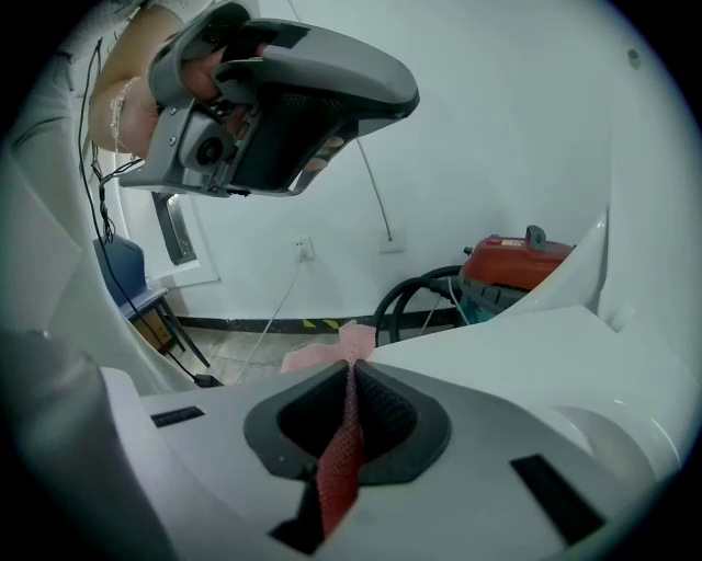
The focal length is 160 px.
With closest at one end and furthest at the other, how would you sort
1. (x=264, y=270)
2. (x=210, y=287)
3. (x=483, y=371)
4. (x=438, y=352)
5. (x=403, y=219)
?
(x=483, y=371) → (x=438, y=352) → (x=403, y=219) → (x=264, y=270) → (x=210, y=287)

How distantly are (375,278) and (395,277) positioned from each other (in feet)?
0.26

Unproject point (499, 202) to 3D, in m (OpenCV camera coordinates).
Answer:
(0.562, -0.300, 0.475)

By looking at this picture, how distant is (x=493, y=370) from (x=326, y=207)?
2.022 feet

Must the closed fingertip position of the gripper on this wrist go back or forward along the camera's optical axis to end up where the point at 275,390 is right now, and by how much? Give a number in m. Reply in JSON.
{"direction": "back", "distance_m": 0.041}

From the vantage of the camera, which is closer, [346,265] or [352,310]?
[346,265]

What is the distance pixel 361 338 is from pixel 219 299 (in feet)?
3.43

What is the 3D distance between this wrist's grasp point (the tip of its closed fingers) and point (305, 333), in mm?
752

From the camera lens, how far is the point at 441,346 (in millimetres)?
118

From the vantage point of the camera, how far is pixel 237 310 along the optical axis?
0.83 metres

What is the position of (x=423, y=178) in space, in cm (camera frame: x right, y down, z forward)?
(24.6, -35.2, 49.1)

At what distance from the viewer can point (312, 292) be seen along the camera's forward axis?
0.72 meters

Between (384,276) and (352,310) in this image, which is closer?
(384,276)

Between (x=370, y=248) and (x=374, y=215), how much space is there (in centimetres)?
12.1

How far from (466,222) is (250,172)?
0.68m

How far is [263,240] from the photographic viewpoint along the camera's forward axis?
648mm

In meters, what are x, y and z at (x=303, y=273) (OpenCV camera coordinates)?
(-0.205, -0.031, 0.686)

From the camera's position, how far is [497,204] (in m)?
0.48

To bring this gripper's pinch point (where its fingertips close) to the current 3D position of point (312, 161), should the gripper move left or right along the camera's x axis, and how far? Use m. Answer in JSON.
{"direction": "left", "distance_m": 0.021}

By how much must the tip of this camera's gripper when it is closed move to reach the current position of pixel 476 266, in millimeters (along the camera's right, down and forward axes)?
(307, -87, 240)

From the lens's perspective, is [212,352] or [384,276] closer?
[384,276]

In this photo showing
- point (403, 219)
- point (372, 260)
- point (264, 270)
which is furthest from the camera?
point (264, 270)

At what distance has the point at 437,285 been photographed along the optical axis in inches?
20.19

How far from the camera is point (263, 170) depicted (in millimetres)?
93

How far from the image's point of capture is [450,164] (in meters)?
0.46

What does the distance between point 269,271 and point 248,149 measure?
691mm

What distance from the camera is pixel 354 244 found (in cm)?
61.4
